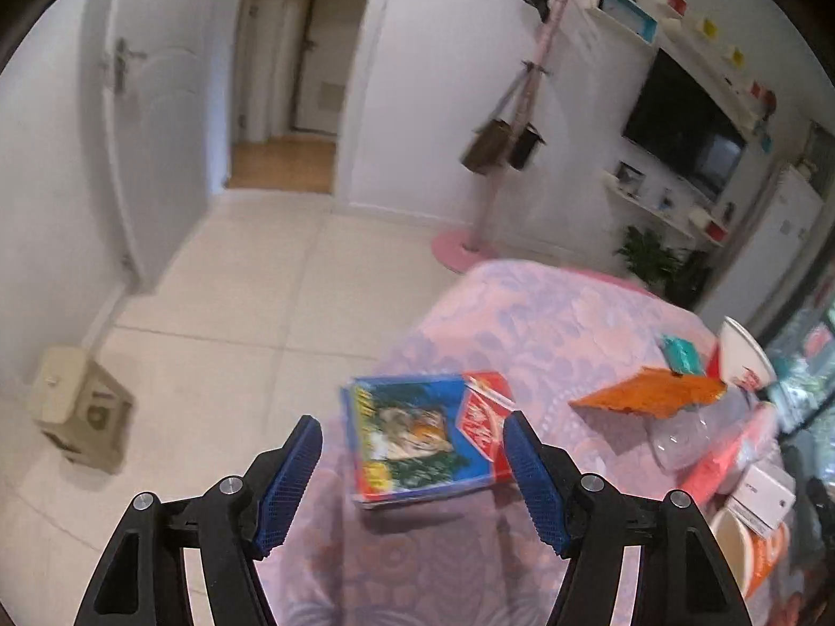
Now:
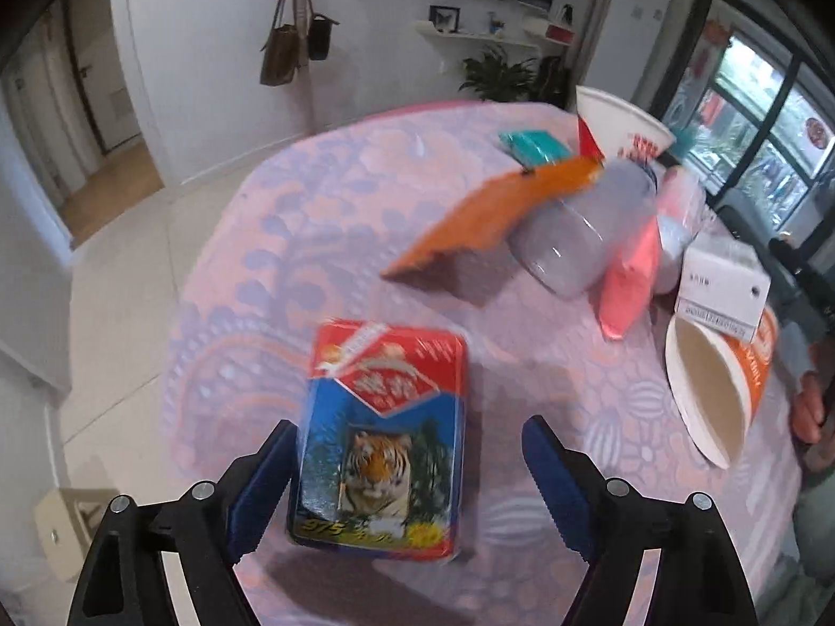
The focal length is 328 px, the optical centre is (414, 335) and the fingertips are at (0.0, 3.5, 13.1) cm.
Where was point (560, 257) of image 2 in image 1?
[674, 442]
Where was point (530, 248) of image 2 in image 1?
[658, 432]
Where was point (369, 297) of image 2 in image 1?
[558, 414]
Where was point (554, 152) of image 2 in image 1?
[691, 362]
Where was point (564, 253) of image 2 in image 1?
[678, 440]
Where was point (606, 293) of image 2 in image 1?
[691, 476]
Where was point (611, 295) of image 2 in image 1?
[694, 478]
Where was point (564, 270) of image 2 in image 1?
[672, 452]
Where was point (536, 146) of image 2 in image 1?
[682, 353]
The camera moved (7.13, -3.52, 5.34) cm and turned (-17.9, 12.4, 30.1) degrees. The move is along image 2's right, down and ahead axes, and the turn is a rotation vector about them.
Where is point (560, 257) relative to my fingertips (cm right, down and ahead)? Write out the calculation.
Match in image 1: (674, 442)
Lens distortion: too large to triangulate
Estimated depth ~ 15.3 cm
Right of the camera ~ 7.5 cm
Down from the camera ~ -4.0 cm
From the fingertips = (right, down, depth) - fingertips = (7.5, -4.0, 15.3) - (0.0, 3.5, 13.1) = (7.5, -7.5, 2.2) cm
Between the fingers? no
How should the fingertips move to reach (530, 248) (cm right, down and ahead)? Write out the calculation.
Match in image 1: (658, 432)
Lens distortion: too large to triangulate
Estimated depth ~ 16.8 cm
Right of the camera ~ 6.4 cm
Down from the camera ~ -4.8 cm
From the fingertips = (right, down, depth) - fingertips = (6.4, -4.8, 16.8) - (0.0, 3.5, 13.1) = (6.4, -8.3, 3.7) cm
Between the fingers? no
